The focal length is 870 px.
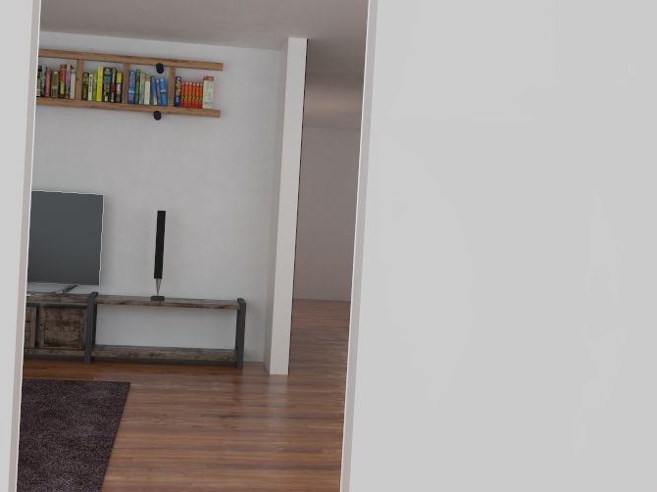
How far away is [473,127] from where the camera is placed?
2.06 meters

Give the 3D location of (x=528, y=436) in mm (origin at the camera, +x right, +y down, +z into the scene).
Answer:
(478, 457, 2114)

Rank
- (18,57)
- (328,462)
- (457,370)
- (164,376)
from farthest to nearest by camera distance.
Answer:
(164,376)
(328,462)
(457,370)
(18,57)

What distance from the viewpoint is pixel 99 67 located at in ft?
21.5

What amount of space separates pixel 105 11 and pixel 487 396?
4.63m

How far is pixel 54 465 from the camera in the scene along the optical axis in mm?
3816

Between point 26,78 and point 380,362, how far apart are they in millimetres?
1026

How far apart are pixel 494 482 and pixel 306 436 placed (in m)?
2.69

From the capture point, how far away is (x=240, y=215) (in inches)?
273

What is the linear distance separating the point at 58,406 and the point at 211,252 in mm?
2243

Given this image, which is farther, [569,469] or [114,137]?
[114,137]

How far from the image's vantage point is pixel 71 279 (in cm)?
655

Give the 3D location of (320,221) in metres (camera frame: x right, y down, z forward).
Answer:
(-0.12, -0.37, 12.70)

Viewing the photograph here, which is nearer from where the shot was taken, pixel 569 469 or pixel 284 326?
pixel 569 469

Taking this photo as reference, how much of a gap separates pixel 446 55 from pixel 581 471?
3.46ft

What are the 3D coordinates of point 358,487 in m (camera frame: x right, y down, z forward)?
(0.07, 0.57, 2.05)

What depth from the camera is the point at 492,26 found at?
2.06 m

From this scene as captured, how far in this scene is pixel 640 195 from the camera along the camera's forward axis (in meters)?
2.14

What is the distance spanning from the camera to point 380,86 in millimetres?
2020

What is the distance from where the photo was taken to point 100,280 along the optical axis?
6.77 metres

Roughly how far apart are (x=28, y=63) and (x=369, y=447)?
1.17m

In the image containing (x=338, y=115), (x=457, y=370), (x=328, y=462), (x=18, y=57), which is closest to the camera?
(x=18, y=57)

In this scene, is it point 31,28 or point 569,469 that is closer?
point 31,28
